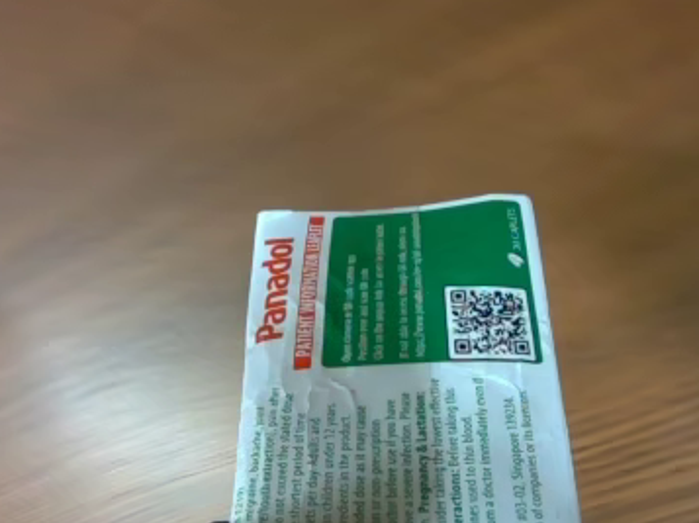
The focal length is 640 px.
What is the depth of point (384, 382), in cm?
9.5
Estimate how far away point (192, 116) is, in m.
0.212
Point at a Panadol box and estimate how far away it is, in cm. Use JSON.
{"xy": [408, 441], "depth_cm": 9.1}
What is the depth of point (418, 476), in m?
0.089
